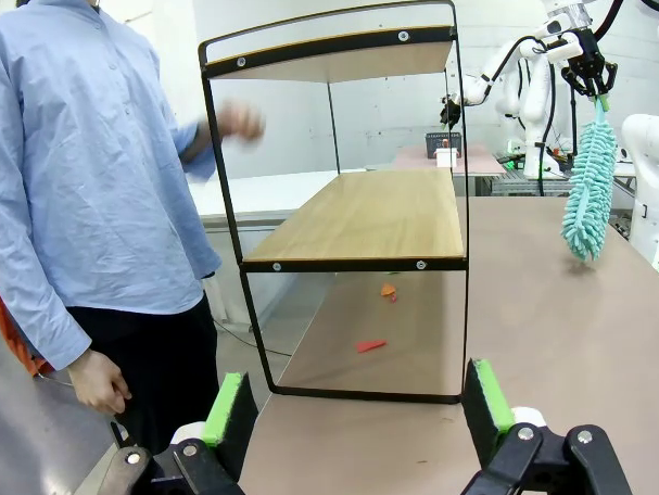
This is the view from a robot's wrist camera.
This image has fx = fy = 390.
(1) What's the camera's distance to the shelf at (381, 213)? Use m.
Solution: I'd estimate 0.439 meters.
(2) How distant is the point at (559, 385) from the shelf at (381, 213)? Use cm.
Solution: That's roughly 27.6 centimeters.
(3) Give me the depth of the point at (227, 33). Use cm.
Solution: Roughly 191.0 centimeters.
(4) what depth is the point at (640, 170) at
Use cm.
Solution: That's 73.2 centimeters.
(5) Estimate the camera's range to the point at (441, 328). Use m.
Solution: Estimated at 0.493 meters.
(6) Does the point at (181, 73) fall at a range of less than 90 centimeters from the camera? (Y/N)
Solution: N
